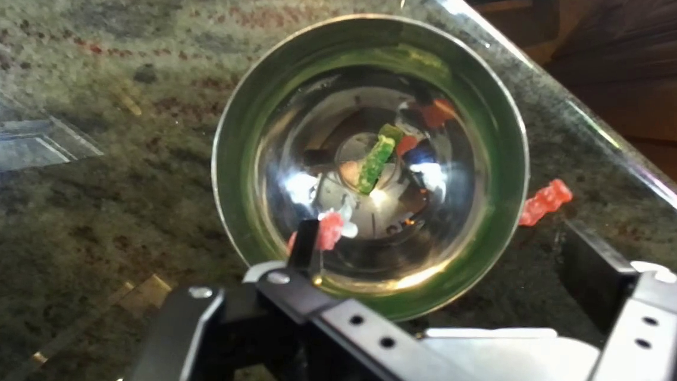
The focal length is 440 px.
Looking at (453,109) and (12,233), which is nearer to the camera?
(453,109)

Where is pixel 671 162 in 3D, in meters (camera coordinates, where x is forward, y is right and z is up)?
(0.404, 0.316, 0.027)

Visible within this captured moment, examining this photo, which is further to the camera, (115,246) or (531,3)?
(531,3)

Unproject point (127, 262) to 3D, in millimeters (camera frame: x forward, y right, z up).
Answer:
(246, -117, -40)

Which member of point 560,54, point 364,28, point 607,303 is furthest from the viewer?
point 560,54

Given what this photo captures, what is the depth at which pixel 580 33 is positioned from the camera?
0.892m

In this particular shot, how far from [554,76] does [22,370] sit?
0.930m

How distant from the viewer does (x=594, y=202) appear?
8.90 inches

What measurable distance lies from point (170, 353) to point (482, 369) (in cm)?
6.2

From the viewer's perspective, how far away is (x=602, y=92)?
2.090ft

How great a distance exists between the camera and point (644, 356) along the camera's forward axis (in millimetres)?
78

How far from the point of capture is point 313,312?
0.313 ft

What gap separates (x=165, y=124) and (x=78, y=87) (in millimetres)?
47

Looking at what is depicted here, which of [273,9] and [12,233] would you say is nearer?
[273,9]

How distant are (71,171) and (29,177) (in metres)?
0.023

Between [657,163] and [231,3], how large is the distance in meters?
0.424

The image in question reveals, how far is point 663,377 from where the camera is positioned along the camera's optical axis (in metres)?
0.072

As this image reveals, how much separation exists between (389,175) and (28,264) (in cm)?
20.7

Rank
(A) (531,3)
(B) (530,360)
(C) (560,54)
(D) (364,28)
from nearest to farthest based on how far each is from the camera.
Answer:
(B) (530,360)
(D) (364,28)
(C) (560,54)
(A) (531,3)

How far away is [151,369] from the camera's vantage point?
0.278 feet

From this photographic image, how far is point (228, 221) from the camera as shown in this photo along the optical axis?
0.171 metres

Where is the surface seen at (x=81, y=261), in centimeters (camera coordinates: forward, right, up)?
(24.7, -14.2, -3.9)

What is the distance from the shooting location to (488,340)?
0.306ft
